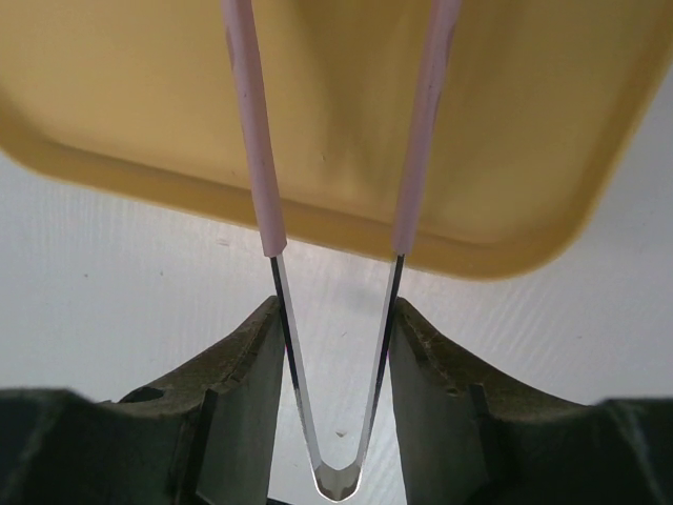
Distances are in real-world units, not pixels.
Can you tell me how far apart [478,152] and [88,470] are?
145mm

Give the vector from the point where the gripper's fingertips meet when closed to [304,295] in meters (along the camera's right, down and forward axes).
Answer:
(-0.014, 0.001, 0.044)

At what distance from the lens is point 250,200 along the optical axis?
174 mm

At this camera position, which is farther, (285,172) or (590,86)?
(285,172)

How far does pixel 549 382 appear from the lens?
196 millimetres

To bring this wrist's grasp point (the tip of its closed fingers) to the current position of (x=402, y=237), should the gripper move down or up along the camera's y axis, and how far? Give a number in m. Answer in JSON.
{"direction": "up", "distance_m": 0.022}

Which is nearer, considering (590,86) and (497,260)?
(590,86)

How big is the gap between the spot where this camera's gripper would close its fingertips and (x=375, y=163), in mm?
52

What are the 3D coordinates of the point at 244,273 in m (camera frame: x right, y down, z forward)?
(-0.039, 0.009, 0.193)

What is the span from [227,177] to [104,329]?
108 millimetres

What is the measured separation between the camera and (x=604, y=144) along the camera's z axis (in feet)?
0.475

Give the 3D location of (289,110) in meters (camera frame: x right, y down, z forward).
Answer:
(-0.016, -0.049, 0.157)

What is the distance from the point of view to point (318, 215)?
173 mm

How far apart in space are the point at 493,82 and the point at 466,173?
0.031 meters

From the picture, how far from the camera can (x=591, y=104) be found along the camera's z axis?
0.141 meters

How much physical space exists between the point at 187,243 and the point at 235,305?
0.112ft

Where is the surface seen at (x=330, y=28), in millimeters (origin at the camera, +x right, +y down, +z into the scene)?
(-2, -71, 143)

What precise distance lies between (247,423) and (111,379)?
0.618 feet

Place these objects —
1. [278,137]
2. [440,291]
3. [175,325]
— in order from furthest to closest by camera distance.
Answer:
1. [175,325]
2. [440,291]
3. [278,137]

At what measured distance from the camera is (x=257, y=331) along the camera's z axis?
4.26 inches

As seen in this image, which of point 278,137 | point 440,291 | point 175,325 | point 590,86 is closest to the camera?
point 590,86

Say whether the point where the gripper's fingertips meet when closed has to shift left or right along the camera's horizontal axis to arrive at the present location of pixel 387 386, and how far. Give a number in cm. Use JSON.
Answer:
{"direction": "right", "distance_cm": 2.3}

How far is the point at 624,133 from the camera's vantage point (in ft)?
0.462

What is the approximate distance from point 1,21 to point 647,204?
9.17 inches

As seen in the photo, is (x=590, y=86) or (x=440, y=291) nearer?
(x=590, y=86)

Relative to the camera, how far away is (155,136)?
0.169 m

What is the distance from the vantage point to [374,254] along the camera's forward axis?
0.169m
